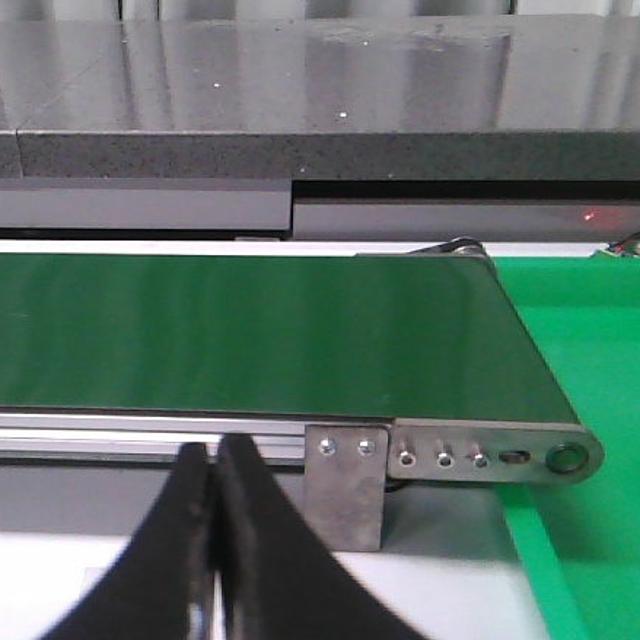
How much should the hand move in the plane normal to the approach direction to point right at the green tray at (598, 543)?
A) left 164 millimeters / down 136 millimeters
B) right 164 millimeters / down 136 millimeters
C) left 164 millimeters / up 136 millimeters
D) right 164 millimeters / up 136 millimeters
B

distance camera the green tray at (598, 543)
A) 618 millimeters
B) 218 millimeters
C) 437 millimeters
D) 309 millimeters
D

